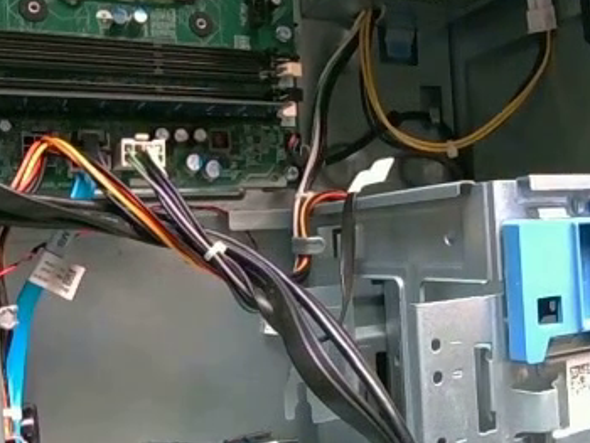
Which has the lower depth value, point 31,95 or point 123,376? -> point 31,95
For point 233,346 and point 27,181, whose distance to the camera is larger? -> point 233,346
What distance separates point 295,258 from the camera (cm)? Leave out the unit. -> 32.5
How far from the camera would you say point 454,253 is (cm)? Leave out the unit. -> 23.3
